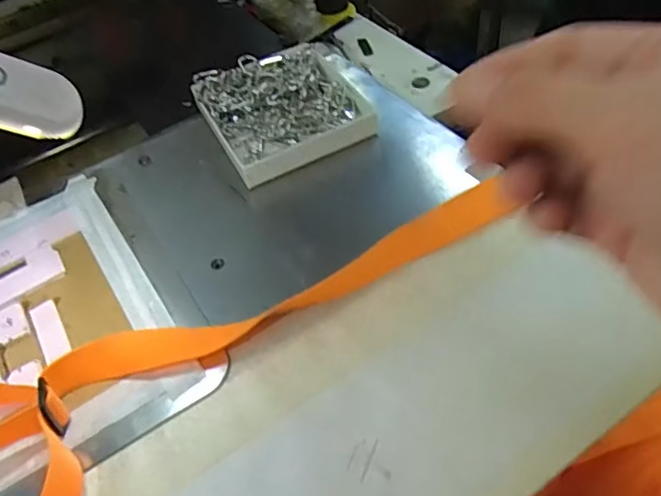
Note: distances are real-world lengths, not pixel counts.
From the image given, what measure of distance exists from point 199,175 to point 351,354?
0.703ft

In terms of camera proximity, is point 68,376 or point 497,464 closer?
point 497,464

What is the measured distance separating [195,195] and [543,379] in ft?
0.950

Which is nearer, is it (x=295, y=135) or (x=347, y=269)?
(x=347, y=269)

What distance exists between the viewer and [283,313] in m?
0.355

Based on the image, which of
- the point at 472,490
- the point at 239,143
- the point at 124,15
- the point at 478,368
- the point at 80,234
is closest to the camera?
the point at 472,490

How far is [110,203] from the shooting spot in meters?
0.453

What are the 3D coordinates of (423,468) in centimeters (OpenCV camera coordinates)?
(4.8, 11.4, 29.1)

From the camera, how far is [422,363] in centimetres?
32.7

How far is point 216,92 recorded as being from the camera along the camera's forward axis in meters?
0.498

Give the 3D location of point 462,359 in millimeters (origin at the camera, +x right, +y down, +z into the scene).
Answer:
(76, 64, 323)

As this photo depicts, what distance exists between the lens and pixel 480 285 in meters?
0.340

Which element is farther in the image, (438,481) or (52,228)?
(52,228)

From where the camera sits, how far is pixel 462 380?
0.317 m

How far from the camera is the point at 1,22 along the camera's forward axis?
0.578 meters

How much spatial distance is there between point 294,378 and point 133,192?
0.748ft

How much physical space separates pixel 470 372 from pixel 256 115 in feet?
0.952

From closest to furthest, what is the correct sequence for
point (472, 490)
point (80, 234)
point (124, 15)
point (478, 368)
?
point (472, 490) → point (478, 368) → point (80, 234) → point (124, 15)

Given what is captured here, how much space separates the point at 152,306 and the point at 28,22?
41.5 cm

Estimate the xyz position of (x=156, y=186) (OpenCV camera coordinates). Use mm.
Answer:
(-143, -51, 464)

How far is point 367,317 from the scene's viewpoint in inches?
13.77

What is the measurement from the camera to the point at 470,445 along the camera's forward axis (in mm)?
296
